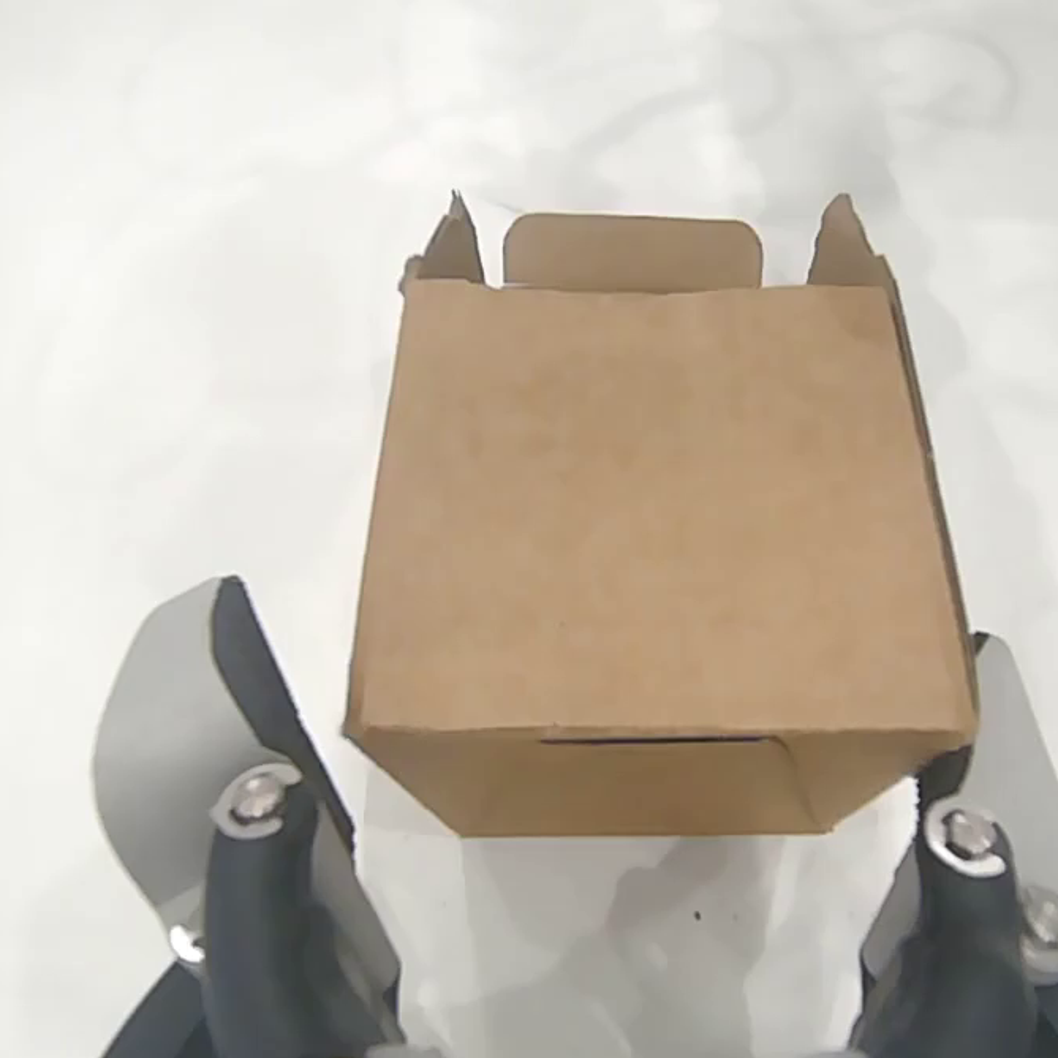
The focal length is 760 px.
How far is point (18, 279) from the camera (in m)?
0.24
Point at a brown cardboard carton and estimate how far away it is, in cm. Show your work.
Location: (657, 587)
Edge pixels: (373, 518), (940, 516)
Span in pixels = sqrt((940 - 373)^2 + (518 - 516)^2) = 567 px
Physical span: about 8.0 cm
Distance = focal length * physical span / span in pixels = 760 * 8.0 / 567 = 10.7 cm
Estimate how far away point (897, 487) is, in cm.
10.8
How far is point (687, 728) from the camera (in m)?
0.10
